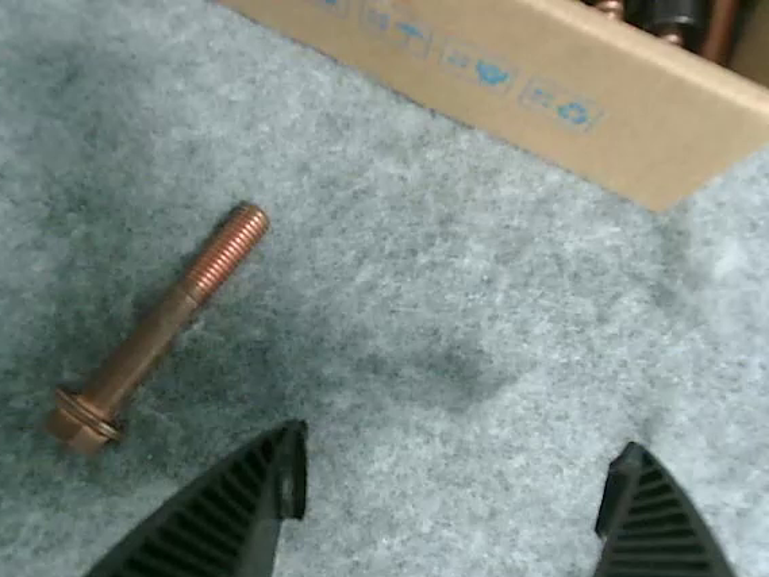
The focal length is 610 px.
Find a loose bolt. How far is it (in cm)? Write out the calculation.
Position in the image: (154, 331)
Edge pixels: (62, 440), (266, 229)
Size in pixels = √((266 - 62)² + (440 - 229)²) = 293 px
Physical size ≈ 7.2 cm
Depth = focal length × physical size / size in pixels = 610 × 7.2 / 293 = 15.0 cm
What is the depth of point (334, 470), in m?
0.153
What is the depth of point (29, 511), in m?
0.146
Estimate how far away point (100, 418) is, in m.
0.144
